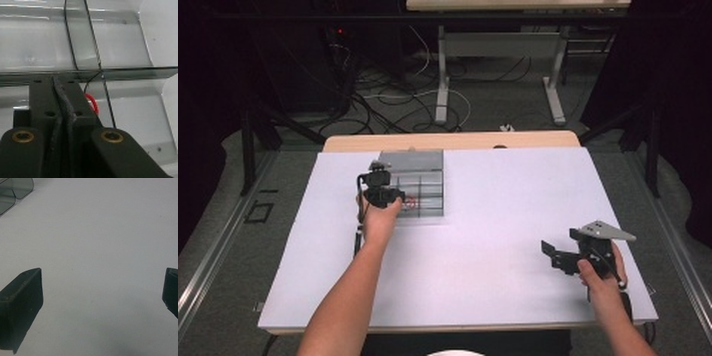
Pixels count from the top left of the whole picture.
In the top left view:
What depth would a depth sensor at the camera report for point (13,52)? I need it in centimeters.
14.5
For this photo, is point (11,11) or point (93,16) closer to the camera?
point (11,11)
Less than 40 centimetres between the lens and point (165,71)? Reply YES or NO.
YES.
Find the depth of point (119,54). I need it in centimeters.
18.2
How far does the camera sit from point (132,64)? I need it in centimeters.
18.4
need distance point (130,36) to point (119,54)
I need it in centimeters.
1.8
